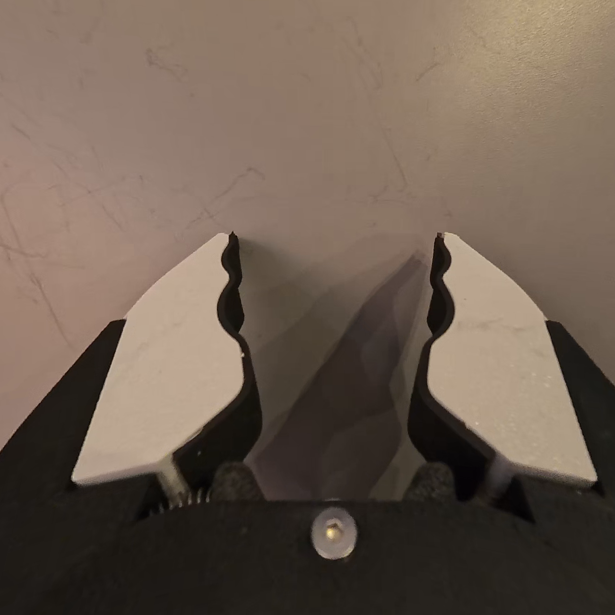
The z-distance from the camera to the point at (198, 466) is 69 millimeters.
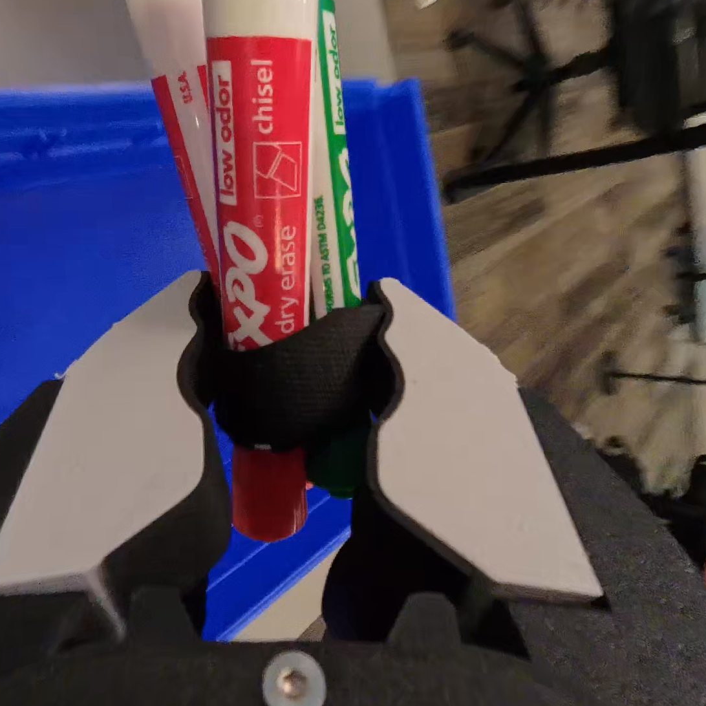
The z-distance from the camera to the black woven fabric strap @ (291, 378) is 100 millimeters.
